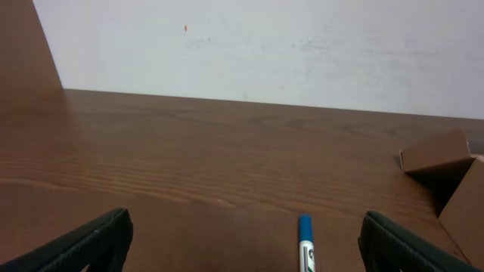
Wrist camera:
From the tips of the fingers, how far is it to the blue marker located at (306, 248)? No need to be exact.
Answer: 20 cm
